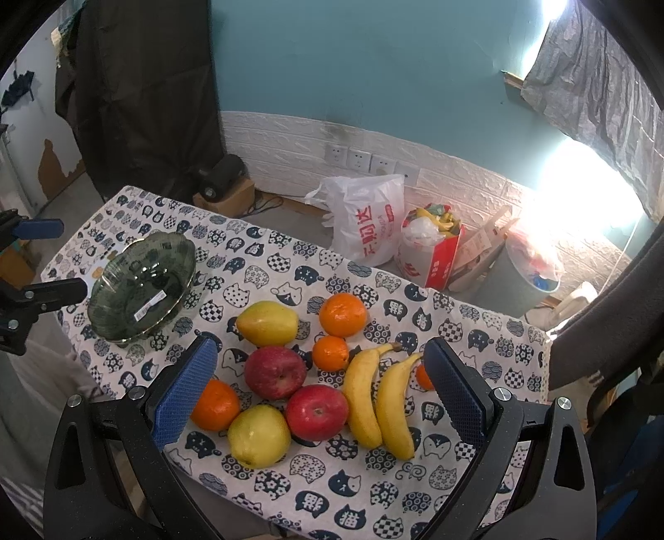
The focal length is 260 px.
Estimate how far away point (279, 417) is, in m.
0.250
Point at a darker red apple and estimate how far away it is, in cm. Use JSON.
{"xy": [316, 411], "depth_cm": 24.7}
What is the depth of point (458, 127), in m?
0.590
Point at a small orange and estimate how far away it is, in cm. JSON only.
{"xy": [330, 351], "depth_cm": 31.3}
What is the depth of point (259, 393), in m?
0.266
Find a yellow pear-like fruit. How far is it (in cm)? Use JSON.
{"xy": [266, 323], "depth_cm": 31.4}
